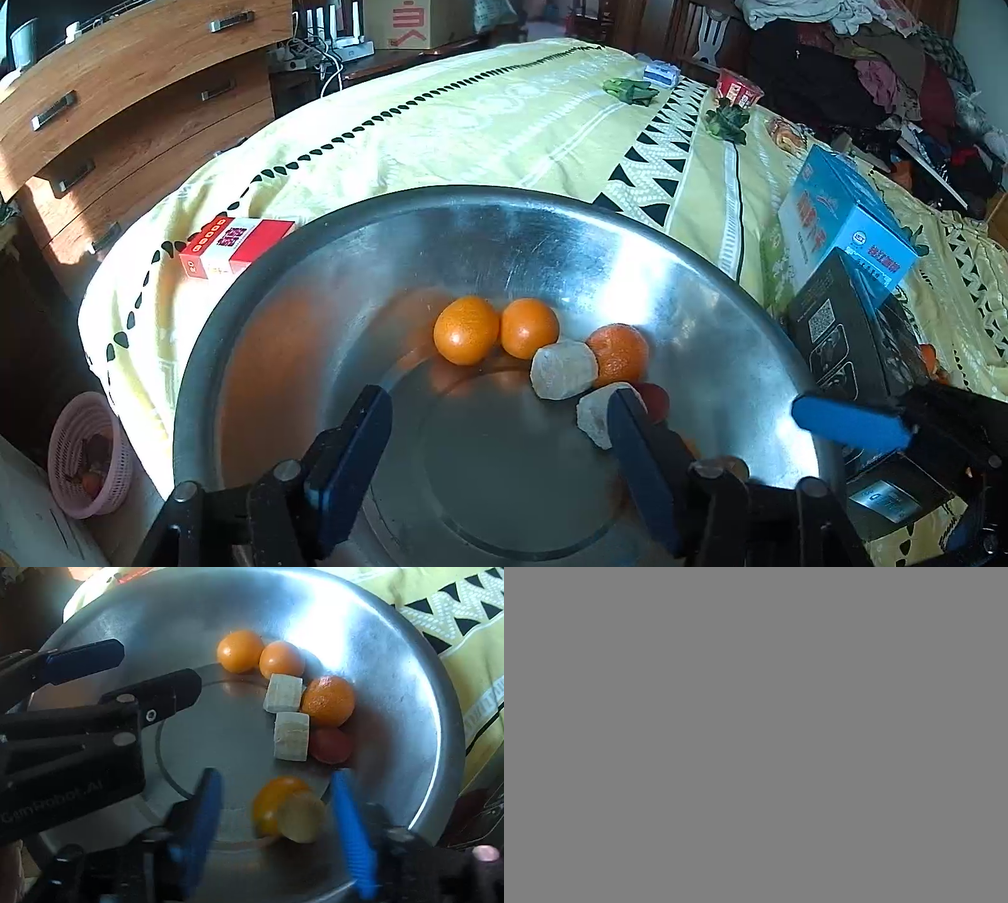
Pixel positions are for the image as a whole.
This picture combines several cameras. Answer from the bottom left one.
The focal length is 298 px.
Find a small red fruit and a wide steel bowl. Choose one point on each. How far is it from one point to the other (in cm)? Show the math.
Small red fruit: at (329, 745), depth ≈ 20.3 cm
Wide steel bowl: at (399, 632), depth ≈ 19.6 cm
Offset in the image plane ≈ 9.6 cm
Depth offset = 20.3 - 19.6 = 0.7 cm
Total distance = √(offset in the image plane² + depth offset²) = √(9.6² + 0.7²) = 9.6 cm
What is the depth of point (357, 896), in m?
0.091
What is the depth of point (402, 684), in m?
0.189
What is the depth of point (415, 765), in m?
0.152
